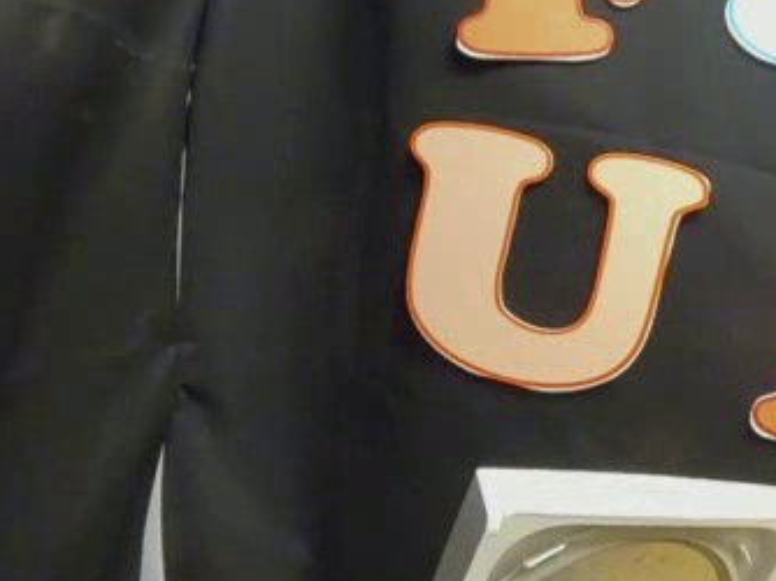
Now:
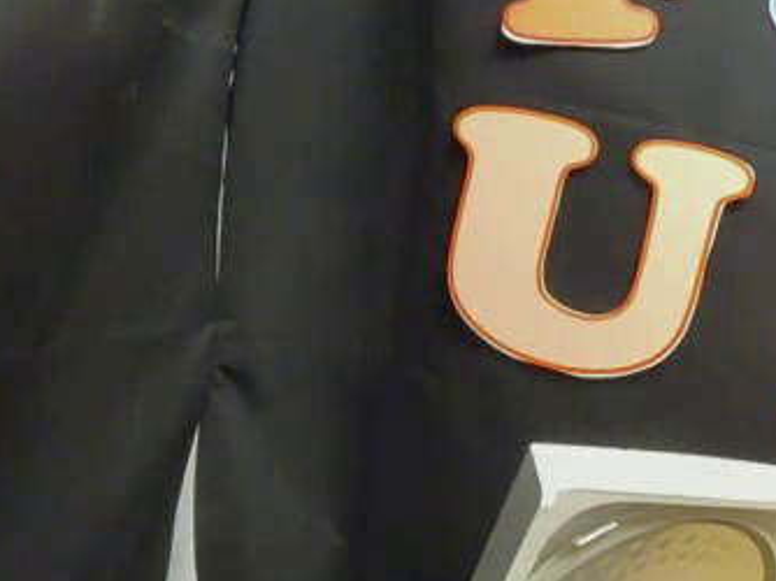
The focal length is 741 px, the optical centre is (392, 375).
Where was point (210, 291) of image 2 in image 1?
[171, 311]
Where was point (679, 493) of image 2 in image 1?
[626, 514]
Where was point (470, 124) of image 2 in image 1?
[426, 140]
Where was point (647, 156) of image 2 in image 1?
[602, 169]
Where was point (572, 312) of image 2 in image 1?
[531, 327]
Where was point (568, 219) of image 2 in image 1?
[524, 234]
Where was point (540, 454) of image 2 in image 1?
[486, 479]
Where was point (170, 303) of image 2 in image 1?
[131, 324]
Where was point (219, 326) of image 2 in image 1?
[181, 347]
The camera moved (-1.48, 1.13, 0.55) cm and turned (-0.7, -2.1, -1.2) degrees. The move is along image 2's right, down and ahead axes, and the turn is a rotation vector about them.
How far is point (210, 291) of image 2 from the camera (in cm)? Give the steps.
Same point in image 1: (171, 311)
Lens distortion: too large to triangulate
Depth ~ 88.2 cm
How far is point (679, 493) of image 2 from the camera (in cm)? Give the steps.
Same point in image 1: (626, 514)
Lens distortion: too large to triangulate
Depth ~ 35.4 cm
